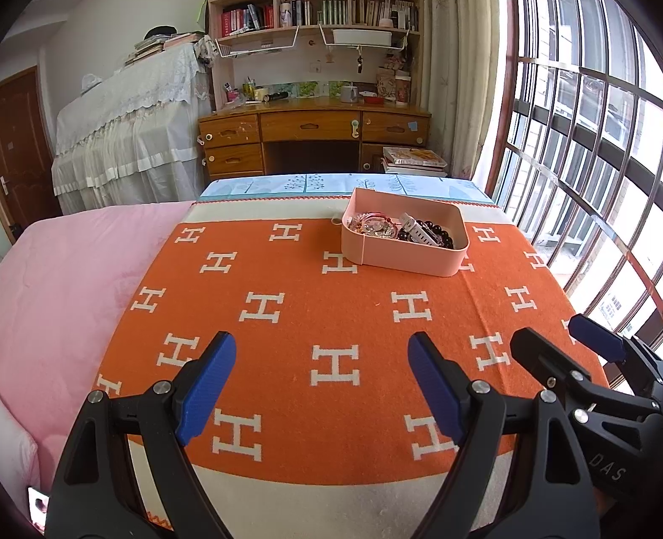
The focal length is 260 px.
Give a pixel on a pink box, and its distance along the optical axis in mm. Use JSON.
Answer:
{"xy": [414, 259], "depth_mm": 319}

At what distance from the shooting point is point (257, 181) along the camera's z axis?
21.69 inches

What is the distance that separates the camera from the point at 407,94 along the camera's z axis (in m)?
1.154

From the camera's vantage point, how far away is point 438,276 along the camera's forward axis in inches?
12.86

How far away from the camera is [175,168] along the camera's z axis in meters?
1.147

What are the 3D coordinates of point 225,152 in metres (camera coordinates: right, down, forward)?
(-0.563, -0.620, 1.195)

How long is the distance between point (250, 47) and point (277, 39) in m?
0.183

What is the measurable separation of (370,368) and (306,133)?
1.189 metres

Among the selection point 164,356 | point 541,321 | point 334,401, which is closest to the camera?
point 334,401

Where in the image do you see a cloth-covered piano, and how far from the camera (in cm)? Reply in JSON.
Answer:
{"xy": [127, 134], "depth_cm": 98.4}

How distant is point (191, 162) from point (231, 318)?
1.335m

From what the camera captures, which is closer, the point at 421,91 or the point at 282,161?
the point at 421,91

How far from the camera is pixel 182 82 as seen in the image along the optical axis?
966 millimetres

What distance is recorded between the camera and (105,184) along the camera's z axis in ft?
3.674

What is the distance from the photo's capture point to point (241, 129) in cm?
111.6

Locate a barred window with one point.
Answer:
(583, 143)

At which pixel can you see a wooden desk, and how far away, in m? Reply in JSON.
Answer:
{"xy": [313, 130], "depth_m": 1.130}

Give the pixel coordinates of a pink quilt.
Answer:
[68,282]

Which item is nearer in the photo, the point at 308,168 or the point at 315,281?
the point at 315,281

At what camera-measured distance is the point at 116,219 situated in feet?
2.291

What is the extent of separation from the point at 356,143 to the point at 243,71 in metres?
0.958

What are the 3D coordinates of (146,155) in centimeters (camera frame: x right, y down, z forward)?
(-102.3, -62.4, 106.5)
